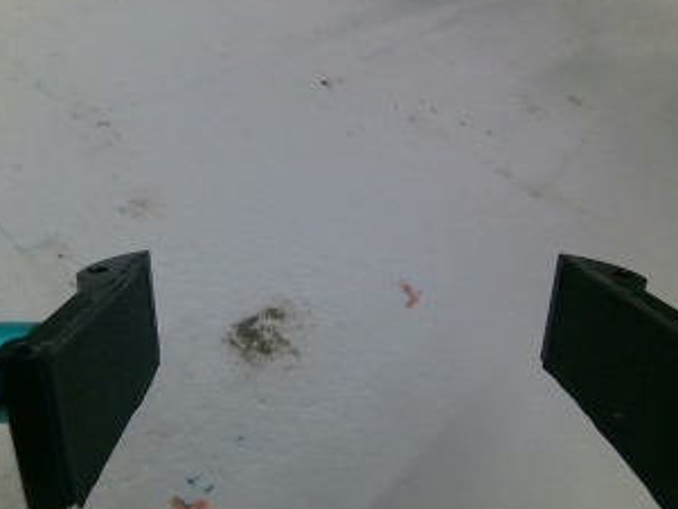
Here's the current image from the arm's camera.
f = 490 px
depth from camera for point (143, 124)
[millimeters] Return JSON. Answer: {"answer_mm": 217}
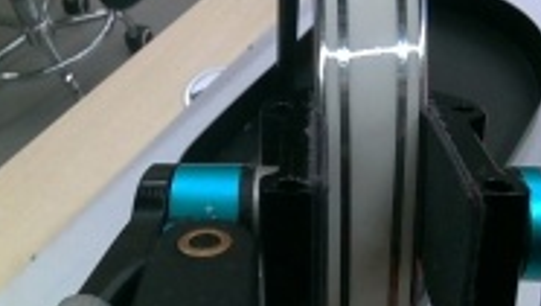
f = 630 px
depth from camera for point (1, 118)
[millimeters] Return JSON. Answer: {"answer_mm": 1305}
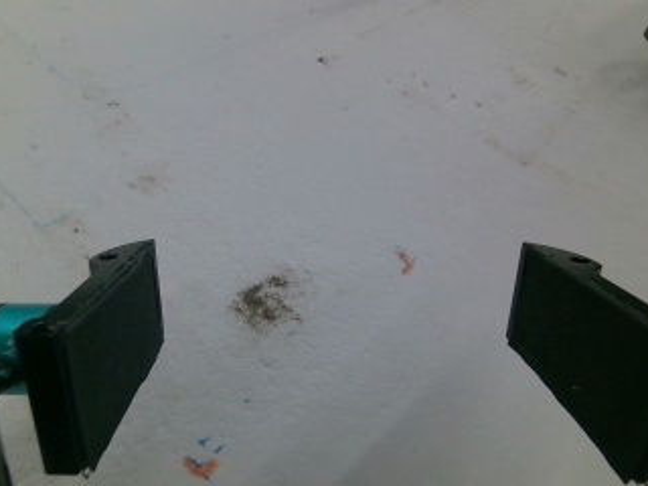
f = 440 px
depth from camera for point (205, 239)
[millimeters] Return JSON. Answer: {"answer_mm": 166}
